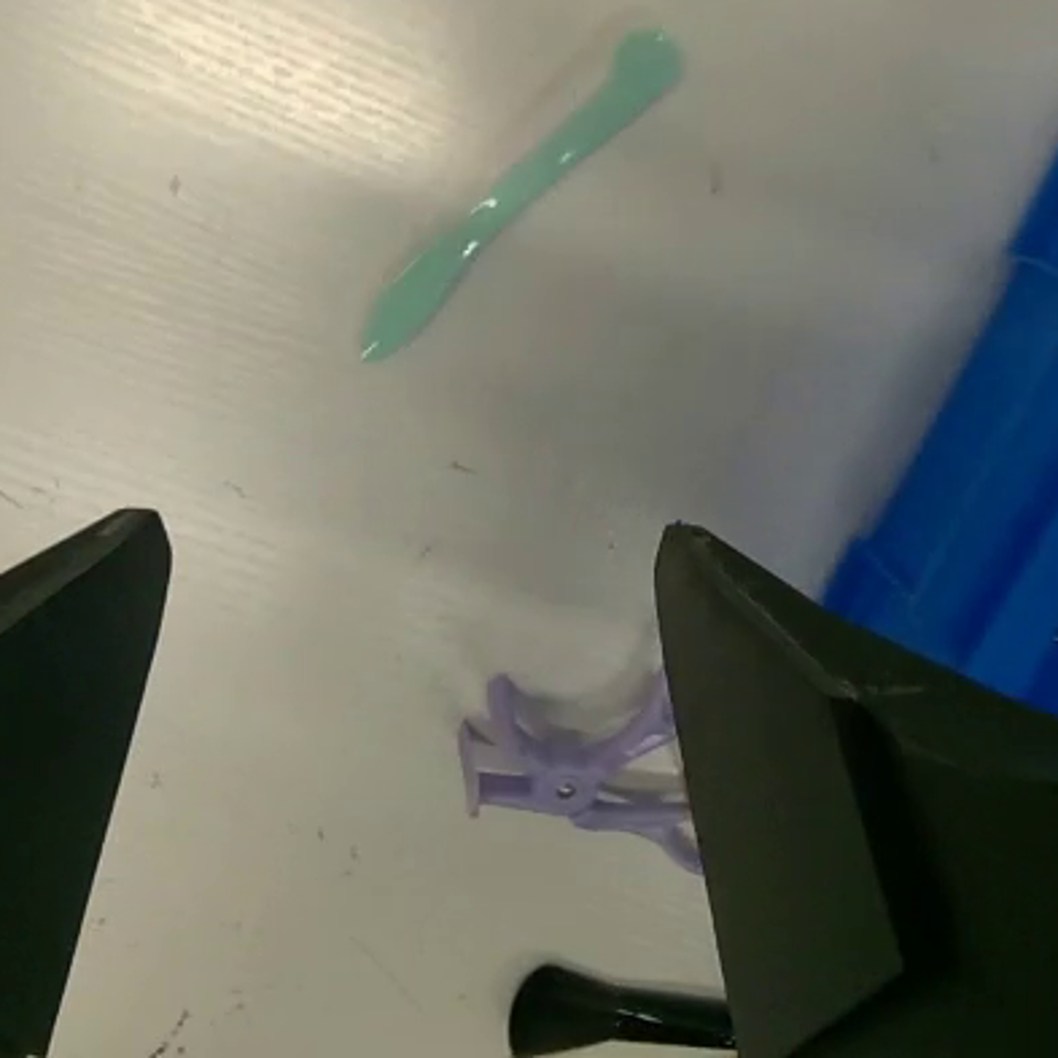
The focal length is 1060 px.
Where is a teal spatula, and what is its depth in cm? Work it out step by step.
Location: (647, 63)
Endpoints: (363, 346), (672, 38)
Span in the image = sqrt((672 - 363)**2 + (346 - 38)**2) = 436 px
Real span ~ 10.4 cm
Depth = focal length * real span / span in the image = 1060 * 10.4 / 436 = 25.3 cm
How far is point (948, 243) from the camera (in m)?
0.257
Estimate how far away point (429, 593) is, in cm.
29.1
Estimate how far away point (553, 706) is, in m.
0.300
